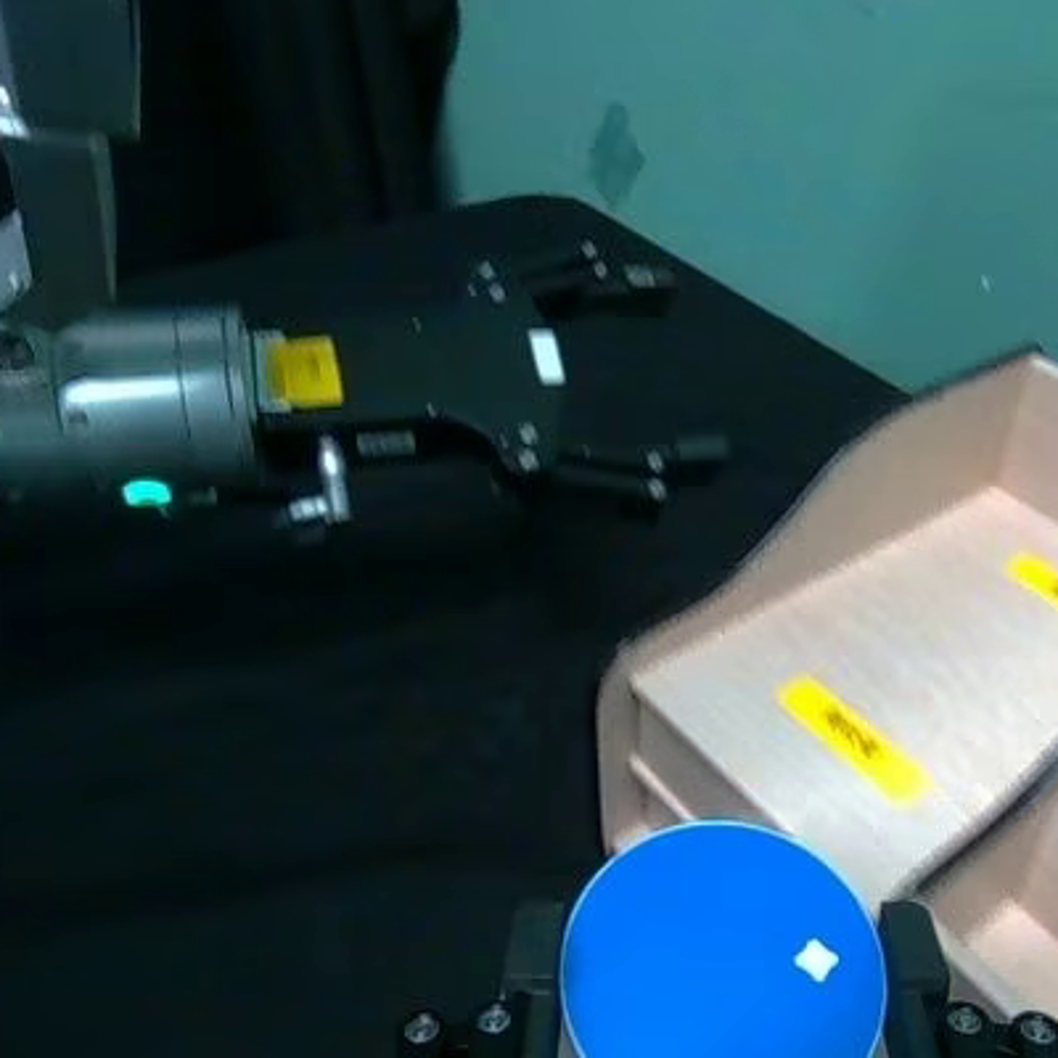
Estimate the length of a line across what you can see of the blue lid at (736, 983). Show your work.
Actual size ≈ 4.7 cm
Edge pixels: (562, 983), (884, 983)
Size in the image = 884 - 562 = 322 px
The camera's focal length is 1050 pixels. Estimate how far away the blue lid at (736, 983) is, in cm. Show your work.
Depth = focal length × actual size / size in the image = 1050 × 4.7 / 322 = 15.3 cm
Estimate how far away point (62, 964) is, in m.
0.33
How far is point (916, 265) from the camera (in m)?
0.57
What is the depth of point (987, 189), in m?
0.52
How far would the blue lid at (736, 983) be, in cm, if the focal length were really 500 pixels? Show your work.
Depth = focal length × actual size / size in the image = 500 × 4.7 / 322 = 7.3 cm
